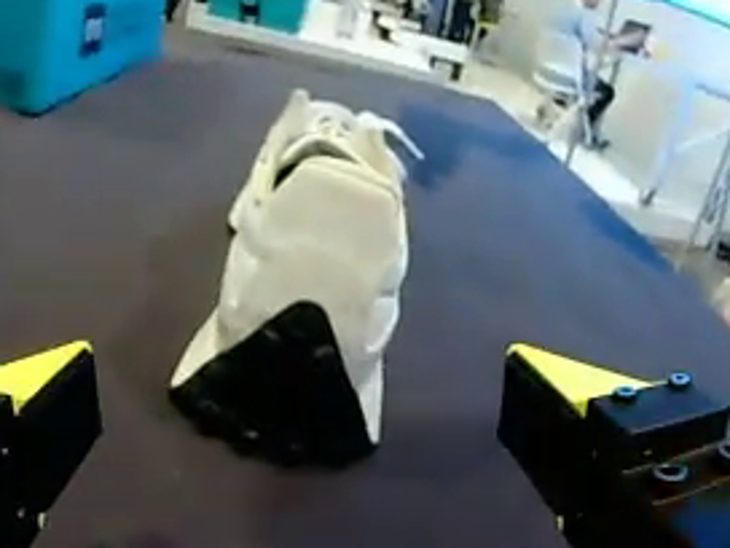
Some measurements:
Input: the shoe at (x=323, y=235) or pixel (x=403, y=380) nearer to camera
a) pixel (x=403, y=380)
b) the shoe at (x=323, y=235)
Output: b
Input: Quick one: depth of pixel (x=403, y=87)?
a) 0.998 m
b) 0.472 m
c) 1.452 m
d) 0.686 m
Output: a
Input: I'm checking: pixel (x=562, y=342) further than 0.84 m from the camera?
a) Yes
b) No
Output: b
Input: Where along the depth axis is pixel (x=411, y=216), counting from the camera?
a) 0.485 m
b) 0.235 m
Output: a
